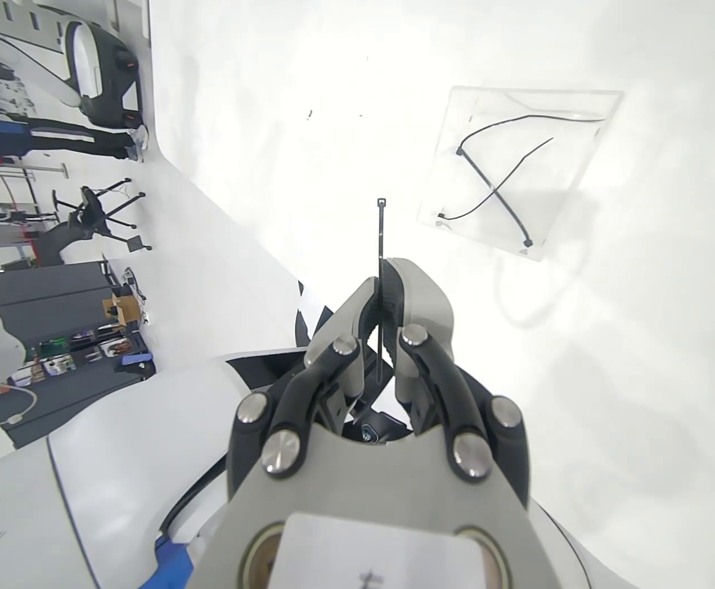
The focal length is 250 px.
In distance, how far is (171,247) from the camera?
9.195 feet

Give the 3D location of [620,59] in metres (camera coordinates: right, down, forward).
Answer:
(0.155, -0.138, 0.122)

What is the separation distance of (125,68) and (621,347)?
3.263m

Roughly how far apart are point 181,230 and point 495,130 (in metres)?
2.942

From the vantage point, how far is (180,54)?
1.393 feet

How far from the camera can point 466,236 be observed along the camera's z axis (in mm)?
209

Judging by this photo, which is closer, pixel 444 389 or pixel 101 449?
pixel 444 389

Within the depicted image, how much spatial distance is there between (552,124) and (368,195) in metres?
0.165

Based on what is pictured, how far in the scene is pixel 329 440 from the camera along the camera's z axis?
6.5 cm

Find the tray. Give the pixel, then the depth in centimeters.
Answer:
(576,166), 14.9 centimeters

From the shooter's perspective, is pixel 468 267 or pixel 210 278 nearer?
pixel 468 267

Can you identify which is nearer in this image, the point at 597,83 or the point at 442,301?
the point at 442,301

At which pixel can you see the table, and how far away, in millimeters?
(391, 81), 212 millimeters

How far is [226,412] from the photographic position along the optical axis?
0.419 m

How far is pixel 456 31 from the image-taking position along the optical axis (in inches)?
6.66

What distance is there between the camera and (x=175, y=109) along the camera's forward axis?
1.592 ft

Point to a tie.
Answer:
(380,234)

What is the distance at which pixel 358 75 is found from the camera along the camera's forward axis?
0.757ft

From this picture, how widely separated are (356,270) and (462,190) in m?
0.149

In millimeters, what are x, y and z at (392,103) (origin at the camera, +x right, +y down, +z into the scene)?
(33, -179, 217)
